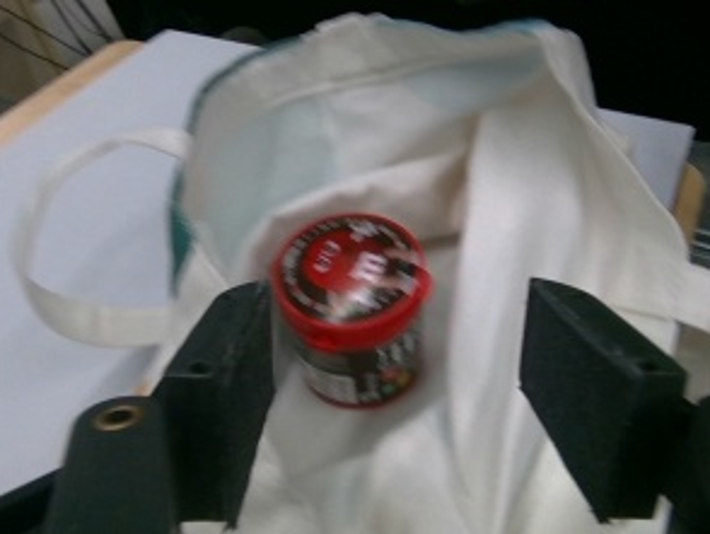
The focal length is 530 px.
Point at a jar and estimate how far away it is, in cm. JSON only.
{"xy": [353, 310], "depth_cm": 20.6}
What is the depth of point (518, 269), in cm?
24.0
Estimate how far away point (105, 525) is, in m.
0.052
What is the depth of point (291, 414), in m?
0.258
